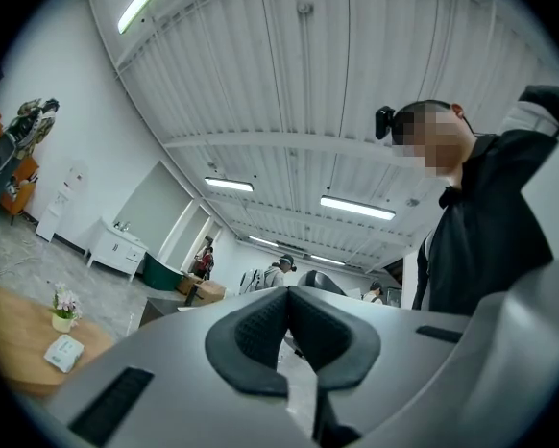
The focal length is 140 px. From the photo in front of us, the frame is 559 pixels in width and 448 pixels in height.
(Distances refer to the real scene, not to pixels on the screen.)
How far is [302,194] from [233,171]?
1.46 meters

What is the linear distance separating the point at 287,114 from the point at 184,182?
3.36 meters

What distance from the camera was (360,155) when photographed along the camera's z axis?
4.678ft

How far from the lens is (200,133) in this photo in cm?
211.8

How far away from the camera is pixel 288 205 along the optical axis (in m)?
3.25

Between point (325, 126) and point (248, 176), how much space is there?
5.905ft

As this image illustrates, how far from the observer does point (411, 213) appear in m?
2.05

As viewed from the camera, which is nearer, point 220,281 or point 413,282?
point 413,282

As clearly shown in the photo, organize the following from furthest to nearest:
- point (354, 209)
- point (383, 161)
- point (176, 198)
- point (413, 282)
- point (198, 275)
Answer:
point (198, 275) > point (176, 198) > point (413, 282) > point (354, 209) > point (383, 161)

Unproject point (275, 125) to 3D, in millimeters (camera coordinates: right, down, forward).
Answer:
(-66, -1277, 1659)

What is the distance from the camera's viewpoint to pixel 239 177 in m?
2.93

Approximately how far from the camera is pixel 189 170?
10.774 ft

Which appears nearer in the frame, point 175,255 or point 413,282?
point 413,282

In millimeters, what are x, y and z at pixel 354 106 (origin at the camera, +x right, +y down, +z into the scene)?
(763, -1205, 1118)

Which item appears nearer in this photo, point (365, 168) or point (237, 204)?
point (365, 168)

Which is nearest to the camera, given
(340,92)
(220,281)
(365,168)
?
(340,92)

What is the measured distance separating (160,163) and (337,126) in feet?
12.16

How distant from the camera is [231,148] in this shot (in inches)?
89.18

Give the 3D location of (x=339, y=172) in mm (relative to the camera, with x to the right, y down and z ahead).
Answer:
(885, -760, 1969)

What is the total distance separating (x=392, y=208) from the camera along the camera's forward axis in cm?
213.9

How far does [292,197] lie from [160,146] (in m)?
3.20

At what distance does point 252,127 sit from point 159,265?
3.20 m

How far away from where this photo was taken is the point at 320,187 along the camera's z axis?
2408 mm
